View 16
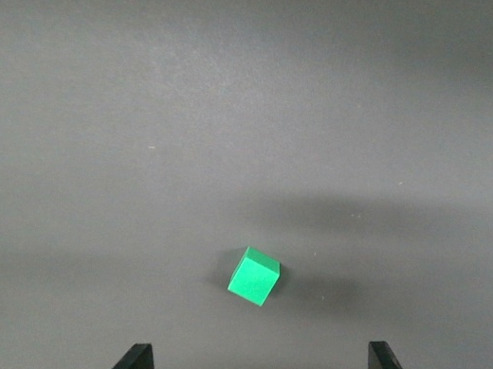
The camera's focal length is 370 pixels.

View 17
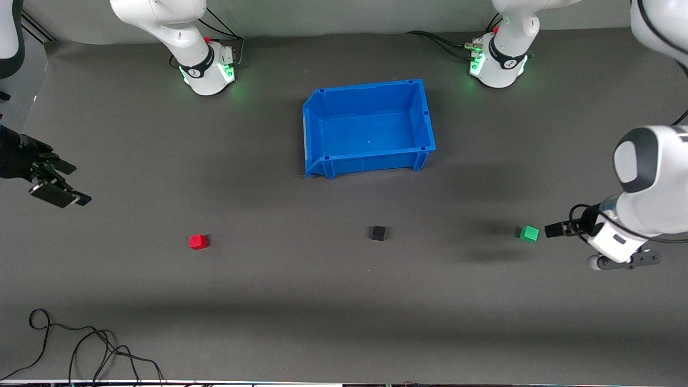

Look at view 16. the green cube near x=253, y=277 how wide 0.038 metres
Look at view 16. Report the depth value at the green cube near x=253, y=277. 0.326 metres
